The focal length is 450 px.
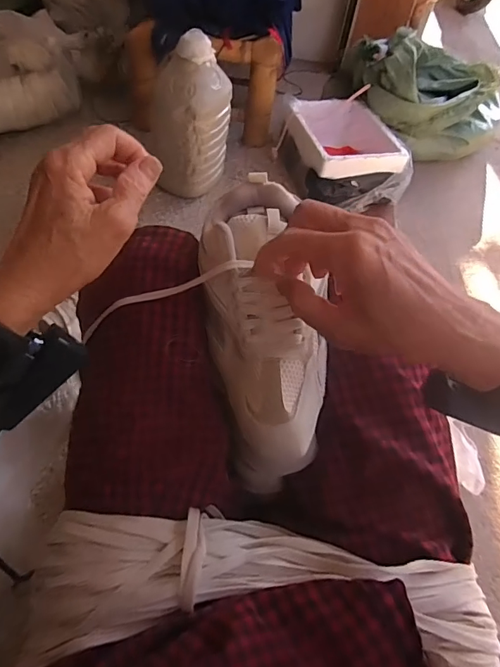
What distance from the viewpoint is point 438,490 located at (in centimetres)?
36.9

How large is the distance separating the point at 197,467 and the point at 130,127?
144.3 cm

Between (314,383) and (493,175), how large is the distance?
5.095 ft

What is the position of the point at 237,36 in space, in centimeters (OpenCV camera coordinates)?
(-4.0, -86.7, 120.3)

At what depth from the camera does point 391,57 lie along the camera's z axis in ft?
4.045

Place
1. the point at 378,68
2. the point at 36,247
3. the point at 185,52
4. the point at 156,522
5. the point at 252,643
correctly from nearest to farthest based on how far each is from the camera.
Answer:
the point at 36,247 < the point at 252,643 < the point at 156,522 < the point at 185,52 < the point at 378,68

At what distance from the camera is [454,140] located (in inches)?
55.69

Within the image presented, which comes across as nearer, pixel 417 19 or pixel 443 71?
pixel 443 71

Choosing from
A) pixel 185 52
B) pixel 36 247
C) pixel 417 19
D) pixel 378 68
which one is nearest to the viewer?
pixel 36 247

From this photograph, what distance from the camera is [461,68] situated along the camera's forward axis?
150.7cm

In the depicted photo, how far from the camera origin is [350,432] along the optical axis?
38.2 cm

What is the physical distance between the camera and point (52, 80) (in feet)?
4.089

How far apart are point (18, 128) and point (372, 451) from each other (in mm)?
1391

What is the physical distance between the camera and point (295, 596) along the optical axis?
0.312m

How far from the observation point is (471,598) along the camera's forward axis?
1.216 ft

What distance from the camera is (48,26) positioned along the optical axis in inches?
49.86

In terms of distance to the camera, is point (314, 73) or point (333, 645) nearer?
point (333, 645)

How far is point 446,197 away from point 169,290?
1.339 m

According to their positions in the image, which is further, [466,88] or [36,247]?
[466,88]

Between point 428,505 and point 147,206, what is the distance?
1030 mm

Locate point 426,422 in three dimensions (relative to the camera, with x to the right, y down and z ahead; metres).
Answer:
(0.138, 0.067, 0.383)

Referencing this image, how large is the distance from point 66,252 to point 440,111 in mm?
1391

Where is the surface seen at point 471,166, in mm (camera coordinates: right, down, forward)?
(766, -593, 1573)
